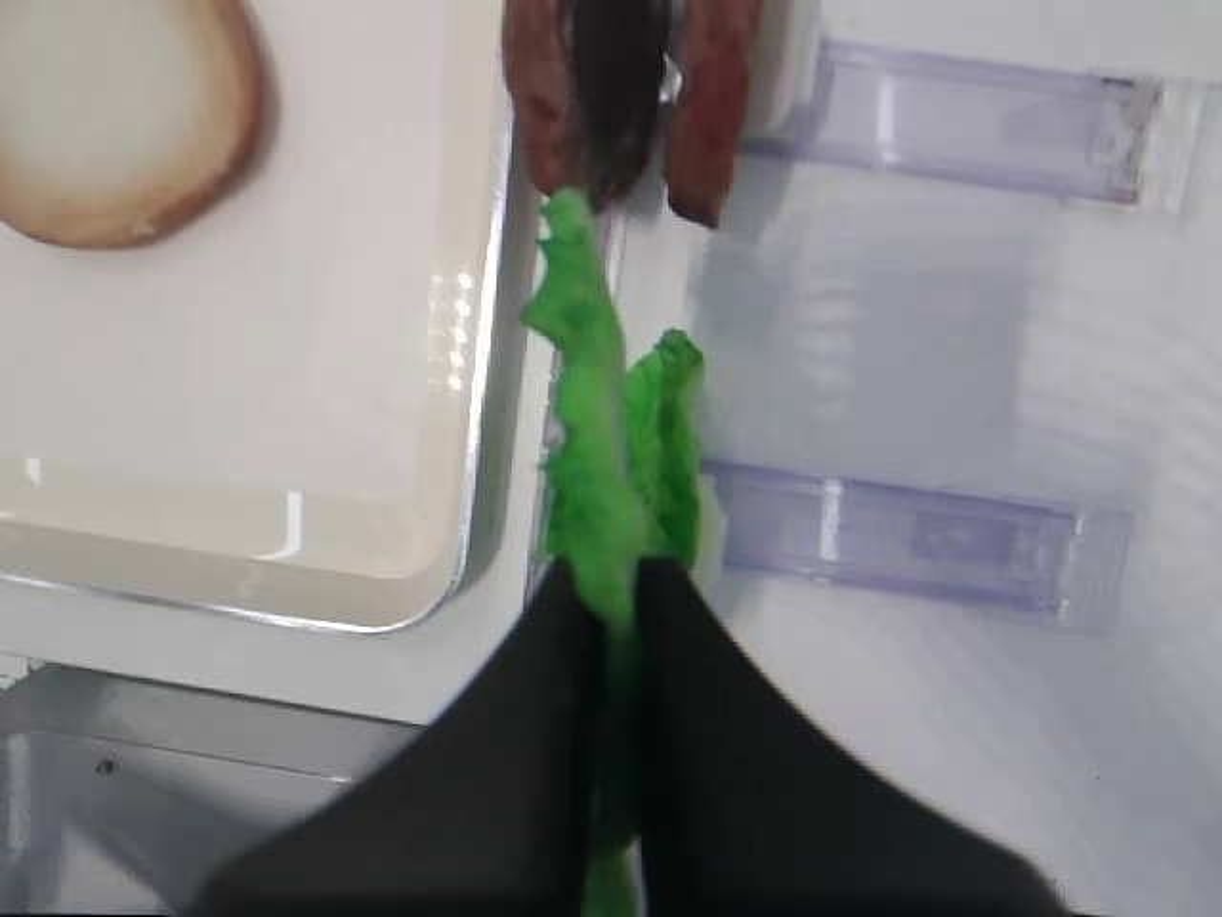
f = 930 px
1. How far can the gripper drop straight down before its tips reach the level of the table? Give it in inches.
6.9 inches
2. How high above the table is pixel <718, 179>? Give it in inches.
3.2 inches
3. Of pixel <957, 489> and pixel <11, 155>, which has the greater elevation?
Pixel <11, 155>
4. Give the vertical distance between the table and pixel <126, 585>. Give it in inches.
0.8 inches
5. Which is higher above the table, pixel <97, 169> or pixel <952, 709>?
Pixel <97, 169>
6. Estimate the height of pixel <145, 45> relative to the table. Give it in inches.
1.1 inches
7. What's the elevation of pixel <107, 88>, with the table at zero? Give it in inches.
1.1 inches
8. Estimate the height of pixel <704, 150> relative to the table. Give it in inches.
3.4 inches
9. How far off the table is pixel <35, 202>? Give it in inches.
1.0 inches
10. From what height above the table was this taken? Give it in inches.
11.5 inches
